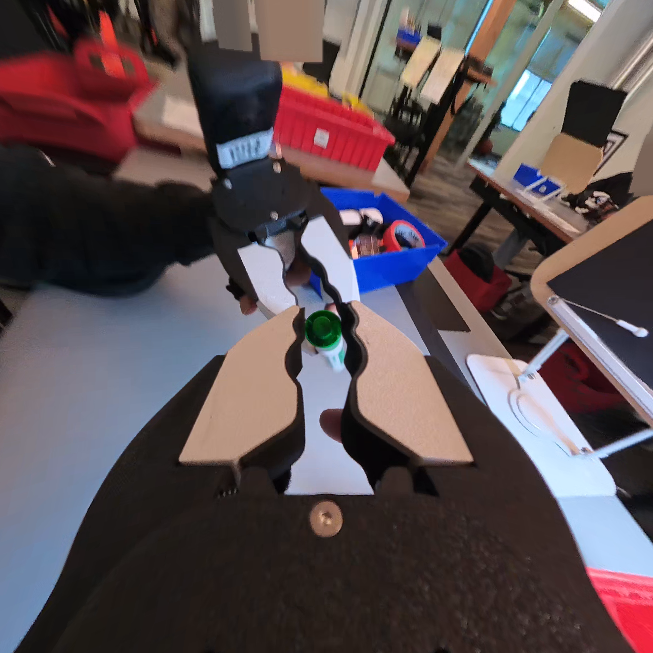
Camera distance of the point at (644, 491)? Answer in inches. 53.5
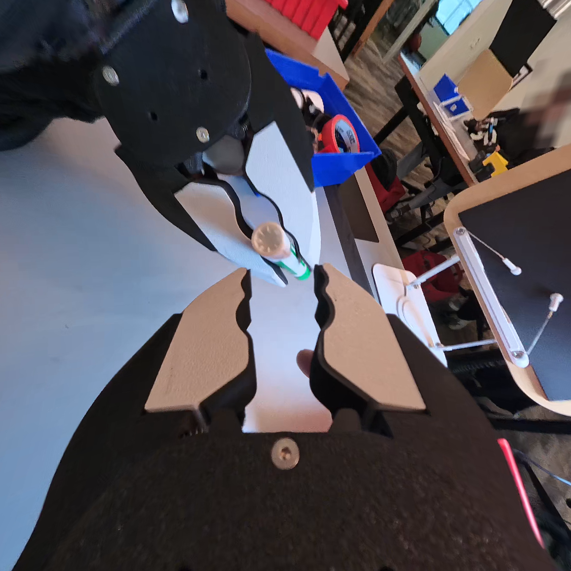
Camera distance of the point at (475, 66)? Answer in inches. 60.2
